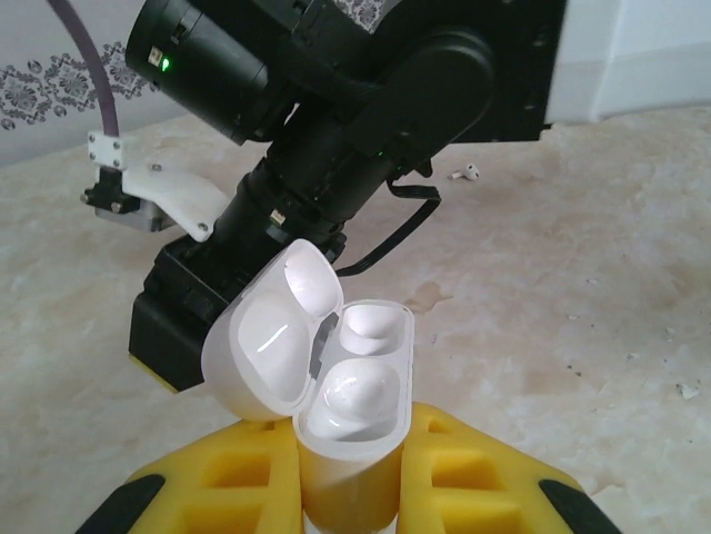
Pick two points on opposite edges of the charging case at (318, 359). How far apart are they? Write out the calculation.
True span ~ 3.8 cm
Endpoints: (234, 303), (410, 421)
Span in pixels = sqrt((410 - 234)**2 + (421 - 303)**2) = 212 px
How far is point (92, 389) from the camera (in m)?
0.354
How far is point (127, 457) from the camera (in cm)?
31.9
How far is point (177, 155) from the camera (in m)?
0.552
